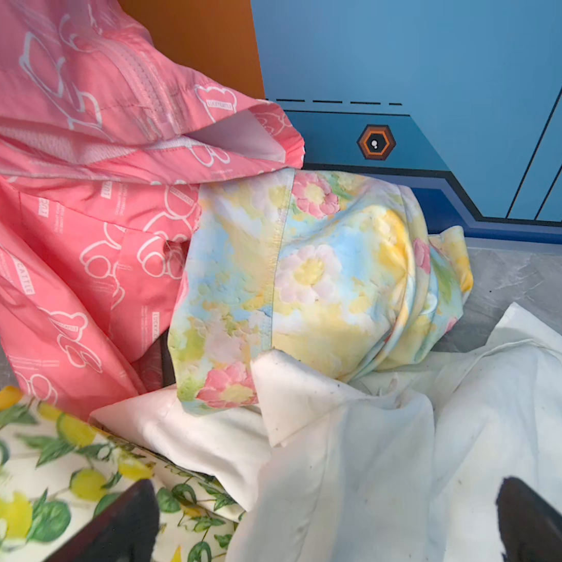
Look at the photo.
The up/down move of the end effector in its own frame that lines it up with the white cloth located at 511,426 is 8.0 centimetres down.
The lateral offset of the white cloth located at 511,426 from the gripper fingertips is 11.9 centimetres to the right.
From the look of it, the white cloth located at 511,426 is 22.1 centimetres from the camera.
